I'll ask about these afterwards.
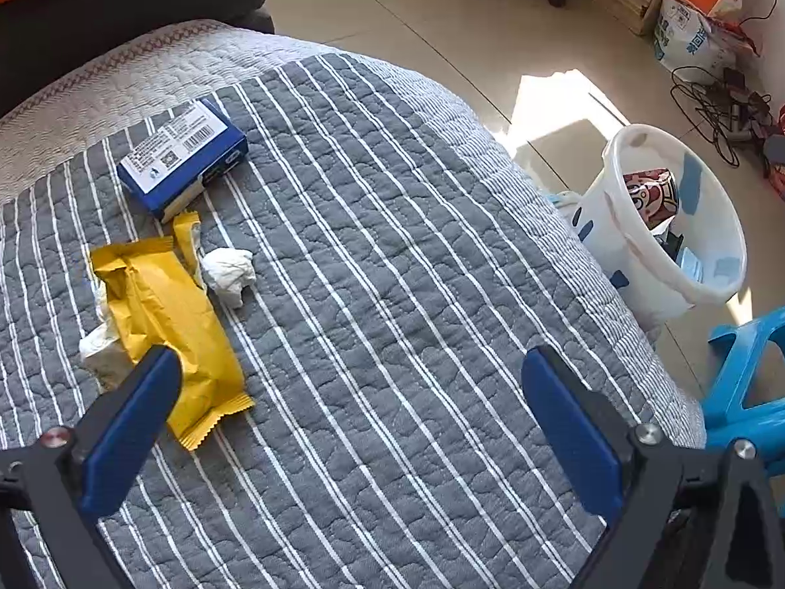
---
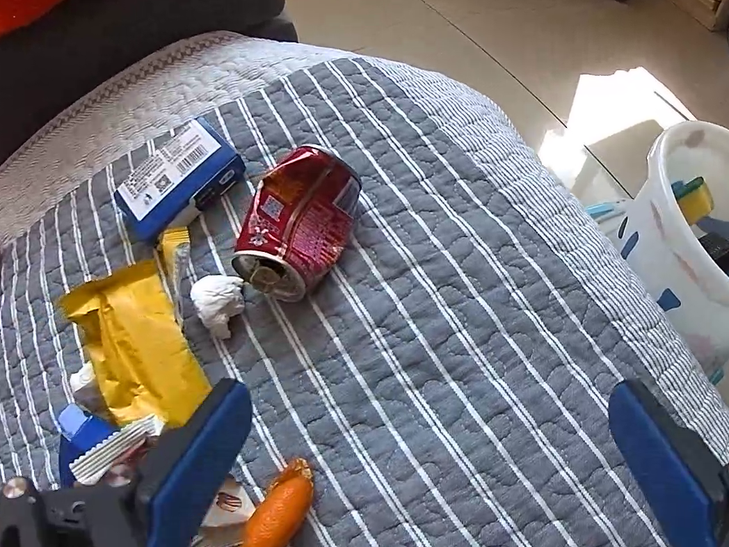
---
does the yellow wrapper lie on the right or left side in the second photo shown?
Left

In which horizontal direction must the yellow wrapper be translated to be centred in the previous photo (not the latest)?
Right

